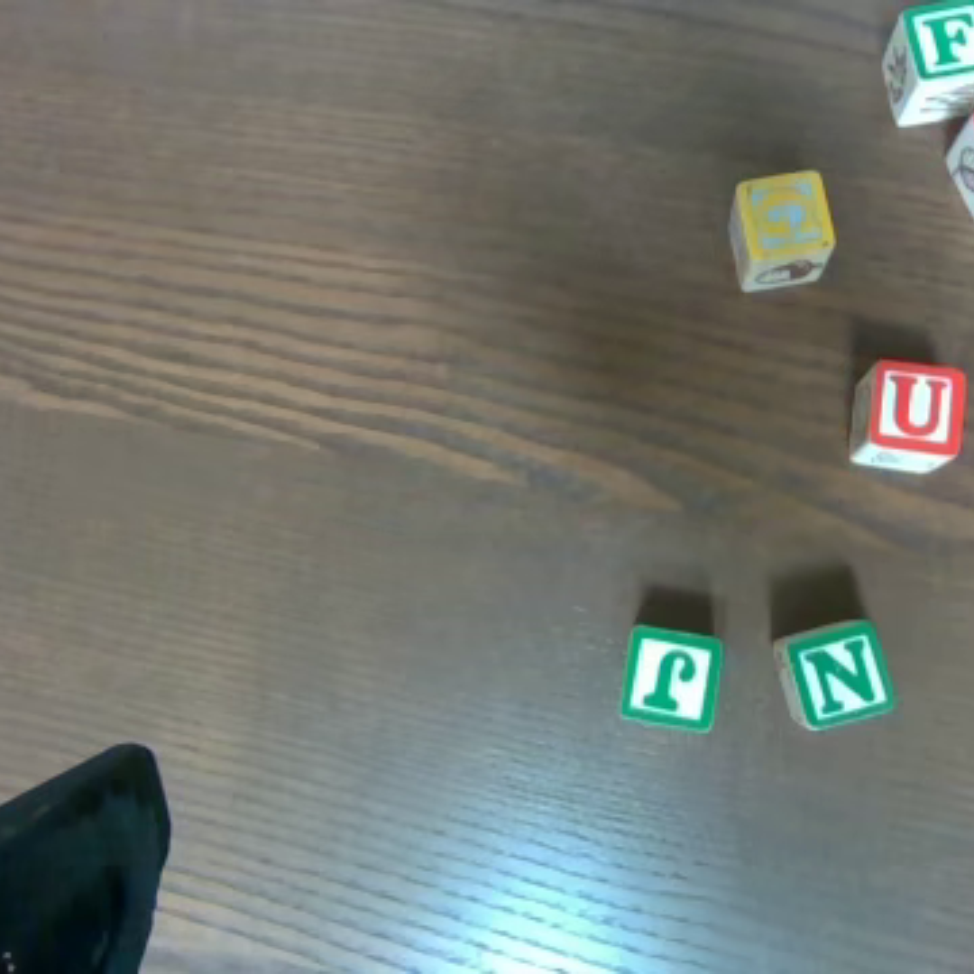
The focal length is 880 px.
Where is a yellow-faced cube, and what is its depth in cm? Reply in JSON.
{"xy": [780, 217], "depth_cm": 31.1}
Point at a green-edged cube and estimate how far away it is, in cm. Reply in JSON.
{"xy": [677, 658], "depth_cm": 28.7}
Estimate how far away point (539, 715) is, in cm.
31.8
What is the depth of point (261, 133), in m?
0.36
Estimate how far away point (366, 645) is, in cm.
32.6
